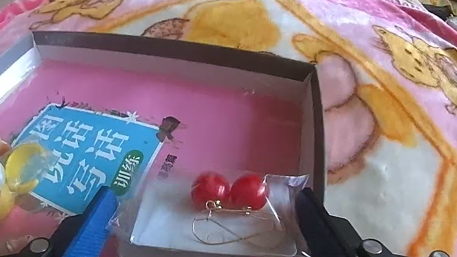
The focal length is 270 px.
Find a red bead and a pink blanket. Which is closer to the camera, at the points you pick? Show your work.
Red bead: pixel (247, 192), depth ≈ 11.0 cm
Pink blanket: pixel (435, 160), depth ≈ 17.0 cm
Depths: 11.0 < 17.0
Answer: red bead
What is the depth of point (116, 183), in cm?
16.1
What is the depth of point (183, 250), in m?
0.095
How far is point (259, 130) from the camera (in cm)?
19.5
